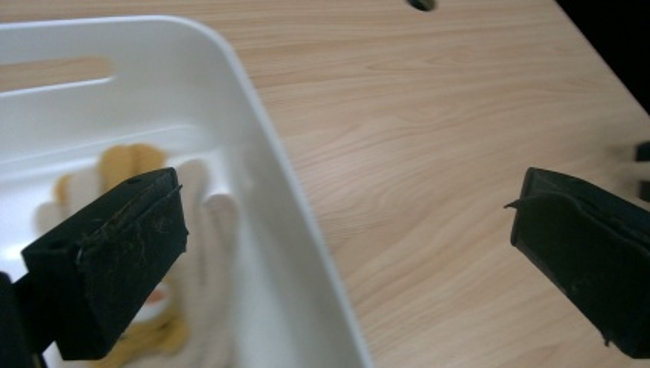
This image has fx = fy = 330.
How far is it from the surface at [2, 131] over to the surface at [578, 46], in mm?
664 millimeters.
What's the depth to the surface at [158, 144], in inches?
10 inches.
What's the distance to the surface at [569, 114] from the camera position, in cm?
41 centimeters.
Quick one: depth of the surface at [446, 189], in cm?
31 centimeters.
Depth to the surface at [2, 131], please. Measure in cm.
22 centimeters.
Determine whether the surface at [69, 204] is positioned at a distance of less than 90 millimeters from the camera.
No.
